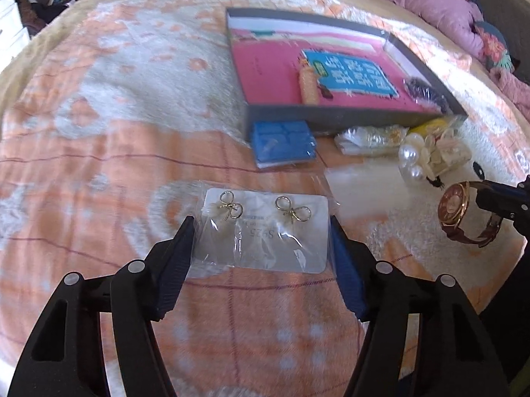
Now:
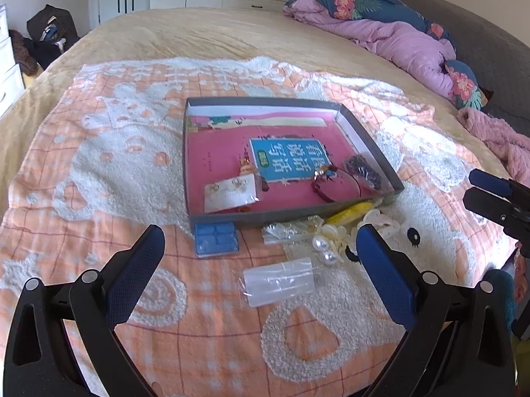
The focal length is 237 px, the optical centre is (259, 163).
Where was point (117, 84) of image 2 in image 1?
[139, 10]
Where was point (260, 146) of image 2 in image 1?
[315, 57]
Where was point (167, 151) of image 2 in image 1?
[204, 57]
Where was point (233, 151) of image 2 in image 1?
[285, 58]
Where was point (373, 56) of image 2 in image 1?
[402, 9]
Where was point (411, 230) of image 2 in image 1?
[475, 164]
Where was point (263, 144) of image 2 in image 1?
[317, 55]
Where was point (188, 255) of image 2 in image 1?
[242, 167]
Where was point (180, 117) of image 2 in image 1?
[216, 30]
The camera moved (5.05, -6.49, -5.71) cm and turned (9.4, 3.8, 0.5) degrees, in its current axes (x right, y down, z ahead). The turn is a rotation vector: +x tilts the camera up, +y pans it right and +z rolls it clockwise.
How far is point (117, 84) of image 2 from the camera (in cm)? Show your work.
Same point in image 1: (139, 10)
Lens distortion: too large to triangulate
Depth by eye ~ 44.3 cm
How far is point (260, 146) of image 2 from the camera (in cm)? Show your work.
Same point in image 1: (315, 57)
Lens distortion: too large to triangulate
Depth by eye ~ 36.2 cm
